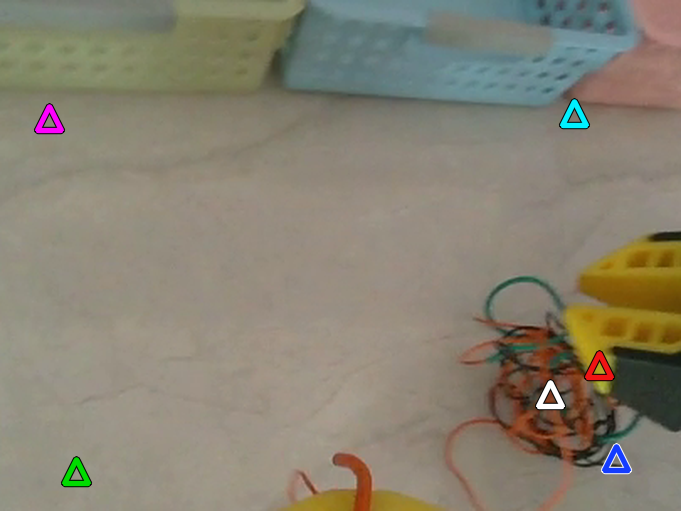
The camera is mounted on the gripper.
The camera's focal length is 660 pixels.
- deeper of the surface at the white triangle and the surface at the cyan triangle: the surface at the cyan triangle
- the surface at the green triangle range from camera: 292 mm
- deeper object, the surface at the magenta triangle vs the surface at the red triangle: the surface at the magenta triangle
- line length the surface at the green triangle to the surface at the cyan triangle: 388 mm
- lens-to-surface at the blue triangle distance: 371 mm
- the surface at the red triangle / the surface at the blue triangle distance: 130 mm
